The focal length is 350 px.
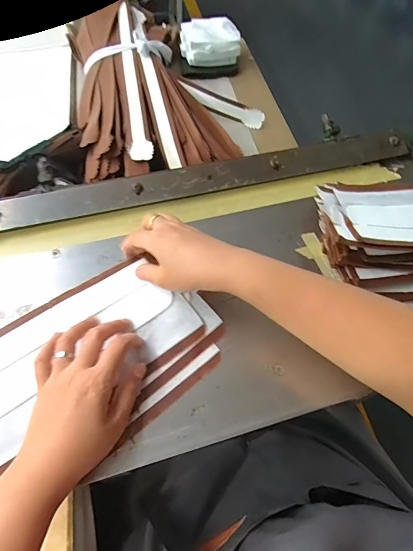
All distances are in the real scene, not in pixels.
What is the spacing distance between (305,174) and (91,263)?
298mm

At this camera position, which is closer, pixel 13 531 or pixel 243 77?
pixel 13 531

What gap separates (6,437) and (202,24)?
91.2cm

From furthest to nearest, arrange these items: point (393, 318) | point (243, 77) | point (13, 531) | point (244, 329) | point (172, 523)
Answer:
point (243, 77), point (172, 523), point (244, 329), point (393, 318), point (13, 531)

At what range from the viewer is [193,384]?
0.327 meters

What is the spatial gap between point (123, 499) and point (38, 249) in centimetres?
33.7

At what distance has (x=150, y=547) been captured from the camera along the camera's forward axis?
401mm

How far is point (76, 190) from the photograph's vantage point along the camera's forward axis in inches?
16.22

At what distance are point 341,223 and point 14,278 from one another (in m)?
0.359

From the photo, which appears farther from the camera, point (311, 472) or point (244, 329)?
point (311, 472)

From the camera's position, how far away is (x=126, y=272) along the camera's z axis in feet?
1.262

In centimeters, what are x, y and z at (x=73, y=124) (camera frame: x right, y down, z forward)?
(-26.4, -30.1, 69.6)

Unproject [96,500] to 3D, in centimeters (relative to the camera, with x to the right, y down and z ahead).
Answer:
(-14.4, 29.5, 45.9)

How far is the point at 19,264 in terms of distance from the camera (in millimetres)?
392

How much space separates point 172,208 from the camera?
43.6cm

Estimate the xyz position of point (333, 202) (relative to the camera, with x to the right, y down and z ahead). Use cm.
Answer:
(14.3, -8.3, 39.6)

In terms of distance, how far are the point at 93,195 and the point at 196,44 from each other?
592 mm

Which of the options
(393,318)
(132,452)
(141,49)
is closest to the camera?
(393,318)

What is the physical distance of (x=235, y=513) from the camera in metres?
0.391

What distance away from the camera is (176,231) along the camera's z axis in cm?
33.3

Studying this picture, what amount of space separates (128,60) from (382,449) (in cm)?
80.1

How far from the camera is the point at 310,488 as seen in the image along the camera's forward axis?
0.390 meters

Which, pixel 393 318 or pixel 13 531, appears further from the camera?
pixel 393 318
